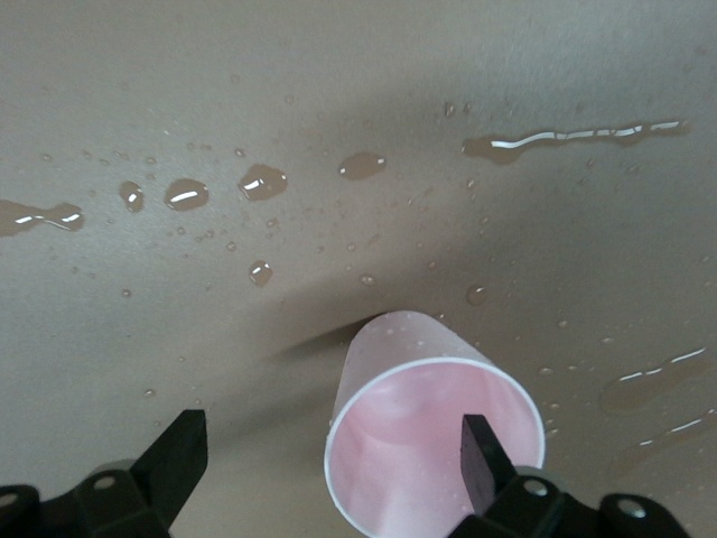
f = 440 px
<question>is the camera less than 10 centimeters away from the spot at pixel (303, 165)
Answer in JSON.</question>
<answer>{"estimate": false}</answer>
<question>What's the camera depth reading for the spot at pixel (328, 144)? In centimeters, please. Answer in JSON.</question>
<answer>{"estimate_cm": 20.3}</answer>
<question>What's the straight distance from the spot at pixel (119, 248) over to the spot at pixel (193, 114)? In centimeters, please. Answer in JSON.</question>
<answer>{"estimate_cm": 7.3}</answer>
